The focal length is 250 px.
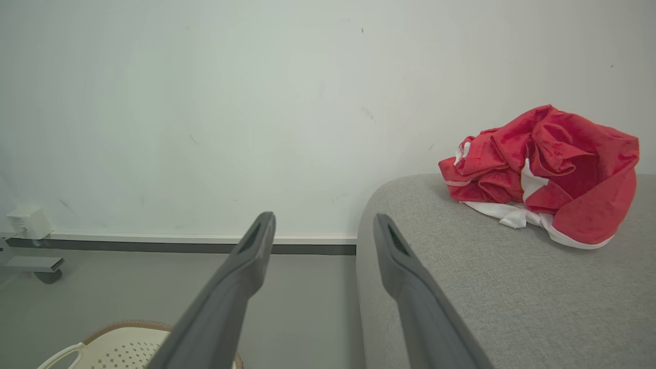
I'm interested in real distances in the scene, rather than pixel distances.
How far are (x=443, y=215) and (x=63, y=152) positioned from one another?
3.092ft

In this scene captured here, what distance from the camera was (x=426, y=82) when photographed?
53.5 centimetres

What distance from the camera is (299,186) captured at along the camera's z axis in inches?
26.67

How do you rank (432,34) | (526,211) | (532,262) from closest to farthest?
(532,262) < (526,211) < (432,34)

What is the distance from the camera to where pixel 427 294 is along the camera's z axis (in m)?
0.069

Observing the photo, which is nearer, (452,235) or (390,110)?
(452,235)

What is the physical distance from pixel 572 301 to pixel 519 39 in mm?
530

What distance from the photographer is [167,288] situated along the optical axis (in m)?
0.687

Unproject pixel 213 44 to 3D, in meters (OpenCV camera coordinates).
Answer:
(-0.236, -0.336, 0.512)

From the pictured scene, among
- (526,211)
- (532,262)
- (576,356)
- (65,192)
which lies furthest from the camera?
(65,192)

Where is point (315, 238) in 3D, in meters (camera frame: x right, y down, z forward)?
(-0.035, 0.103, 0.762)

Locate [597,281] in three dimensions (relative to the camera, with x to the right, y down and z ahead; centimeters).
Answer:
(26.5, 7.6, 22.7)

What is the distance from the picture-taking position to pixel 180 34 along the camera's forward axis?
19.85 inches

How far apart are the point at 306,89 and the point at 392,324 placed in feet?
1.612

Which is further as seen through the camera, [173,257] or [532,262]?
[173,257]

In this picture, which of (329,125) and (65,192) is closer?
(329,125)

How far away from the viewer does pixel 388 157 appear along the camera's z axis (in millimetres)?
626

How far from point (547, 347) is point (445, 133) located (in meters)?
0.502

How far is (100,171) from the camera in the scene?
0.671 m

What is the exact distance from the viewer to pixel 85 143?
62.9 centimetres

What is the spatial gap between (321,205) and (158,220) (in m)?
0.502

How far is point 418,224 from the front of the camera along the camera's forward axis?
359 millimetres

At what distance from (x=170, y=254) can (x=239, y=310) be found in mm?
886
